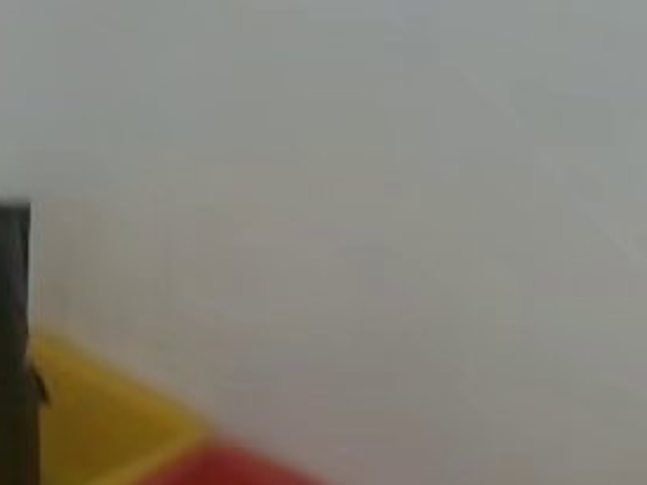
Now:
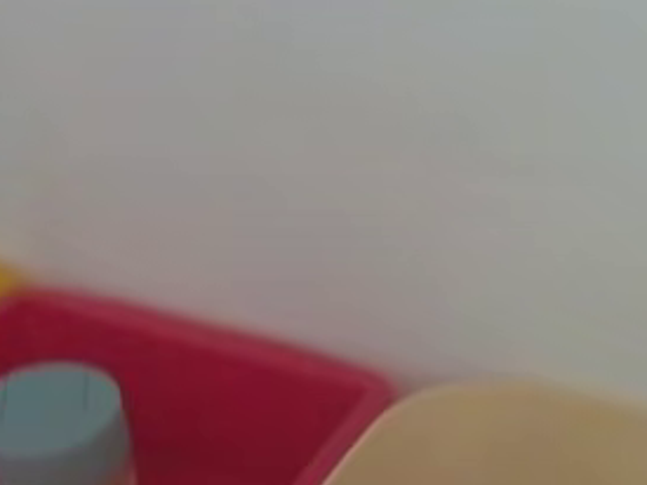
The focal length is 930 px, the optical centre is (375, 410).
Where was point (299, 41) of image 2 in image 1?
[513, 317]
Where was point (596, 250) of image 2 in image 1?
out of view
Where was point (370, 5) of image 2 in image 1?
[582, 308]
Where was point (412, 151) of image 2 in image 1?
[591, 425]
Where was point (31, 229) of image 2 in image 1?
[228, 393]
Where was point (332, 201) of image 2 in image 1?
[509, 443]
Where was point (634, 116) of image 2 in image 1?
out of view
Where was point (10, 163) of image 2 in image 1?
[226, 338]
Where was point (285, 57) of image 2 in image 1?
[497, 326]
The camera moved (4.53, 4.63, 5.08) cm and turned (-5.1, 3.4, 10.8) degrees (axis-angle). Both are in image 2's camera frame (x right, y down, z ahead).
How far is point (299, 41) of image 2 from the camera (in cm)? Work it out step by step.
Match in image 1: (513, 317)
Lens distortion: small
With the camera's turn undone = (513, 317) rotated by (5.1, -3.4, -10.8) degrees = (431, 214)
Disparity in y = 214 - 41 = 173 px
Pixels from centre = 214 - 410 = -196 px
Depth = (focal length * move down - pixels from centre * move ahead) / disparity = (930 * 4.63 - (-196) * 5.08) / 173 = (4305.9 - (-995.68)) / 173 = 5301.58 / 173 = 30.6 cm
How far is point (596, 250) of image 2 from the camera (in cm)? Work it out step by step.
Match in image 1: out of view, so can't triangulate
Estimated depth ~ 30.1 cm
